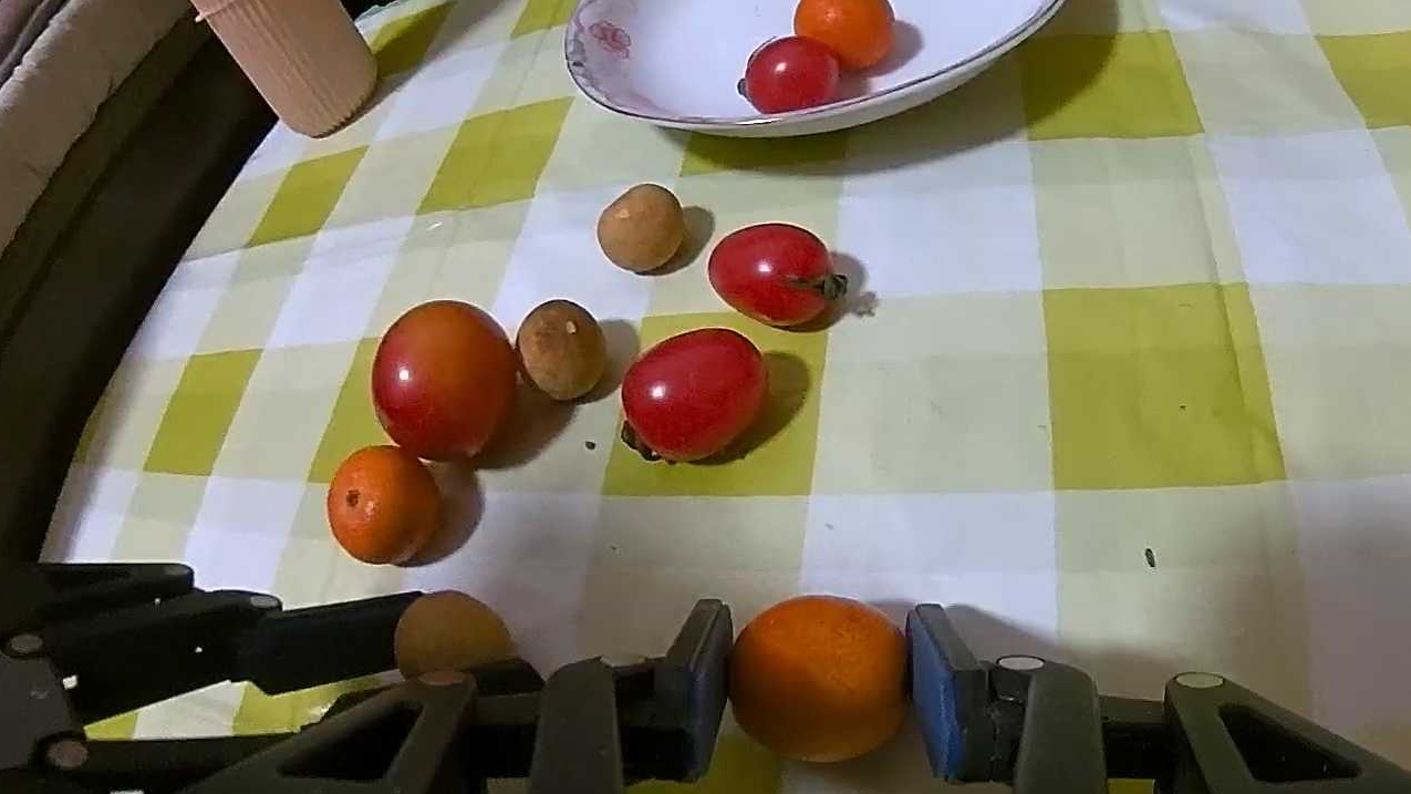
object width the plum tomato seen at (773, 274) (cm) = 2.9
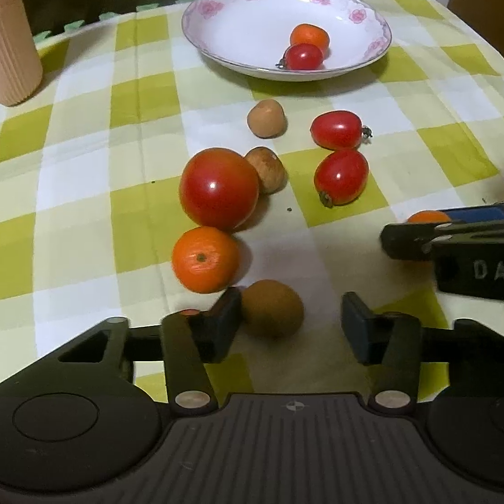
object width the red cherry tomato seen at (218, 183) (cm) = 4.0
